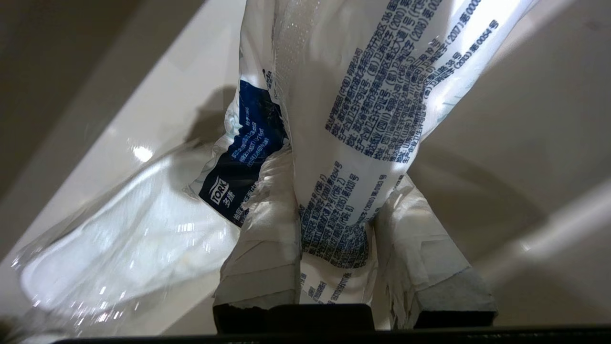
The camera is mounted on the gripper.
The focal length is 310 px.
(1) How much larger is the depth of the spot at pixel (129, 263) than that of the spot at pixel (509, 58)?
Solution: 1.6 inches
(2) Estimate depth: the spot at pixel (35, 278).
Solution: 11.0 inches
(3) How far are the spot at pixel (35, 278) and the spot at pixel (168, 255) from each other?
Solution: 5.2 inches
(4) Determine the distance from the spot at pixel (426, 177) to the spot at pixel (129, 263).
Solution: 10.5 inches
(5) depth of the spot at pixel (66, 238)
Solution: 10.3 inches
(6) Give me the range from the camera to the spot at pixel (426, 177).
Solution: 10.1 inches
